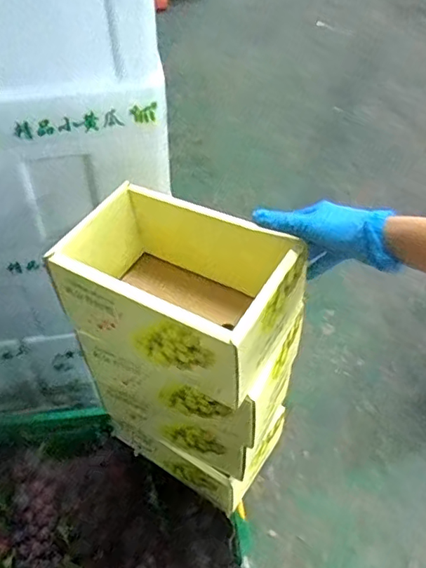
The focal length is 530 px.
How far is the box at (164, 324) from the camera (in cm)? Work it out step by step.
Edge pixels: (45, 253), (273, 343)
True span: about 26.1 cm
Span in pixels = sqrt((273 - 45)^2 + (343 - 253)^2) = 245 px
Depth = focal length * true span / span in pixels = 530 * 26.1 / 245 = 56.5 cm
